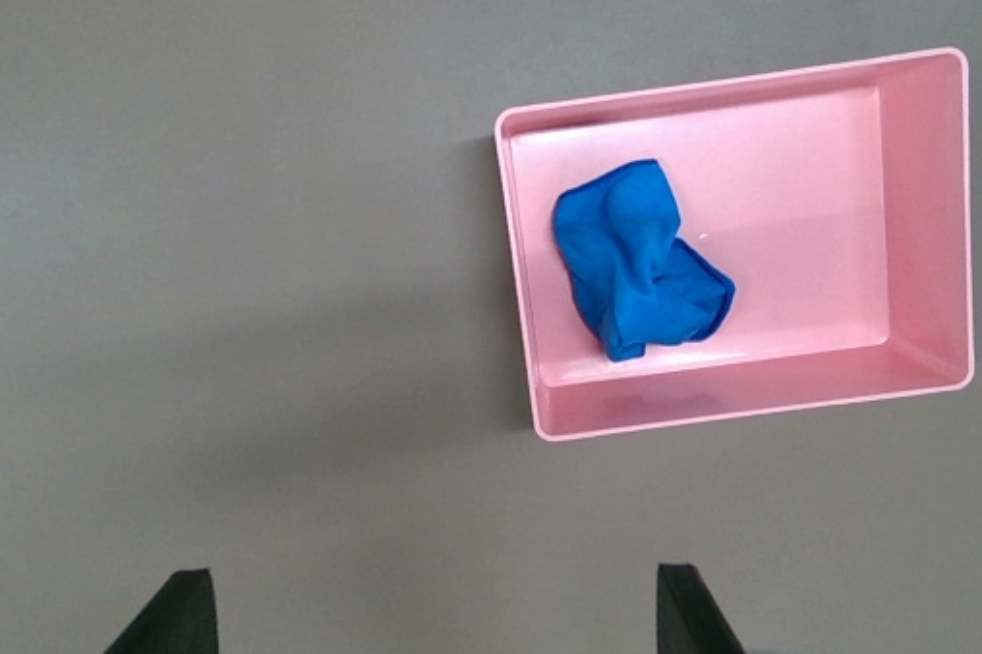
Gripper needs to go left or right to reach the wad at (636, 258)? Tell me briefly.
Should be right.
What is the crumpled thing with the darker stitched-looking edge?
It looks like a small piece of bunched-up fabric, perhaps a cloth.
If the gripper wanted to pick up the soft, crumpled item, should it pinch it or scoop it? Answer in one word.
Pinch
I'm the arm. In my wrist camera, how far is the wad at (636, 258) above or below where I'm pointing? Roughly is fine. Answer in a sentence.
That's 5 cm up, gripper frame.
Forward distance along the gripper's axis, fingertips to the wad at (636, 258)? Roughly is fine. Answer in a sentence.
I'd say 40 cm.
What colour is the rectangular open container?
The container is pink.
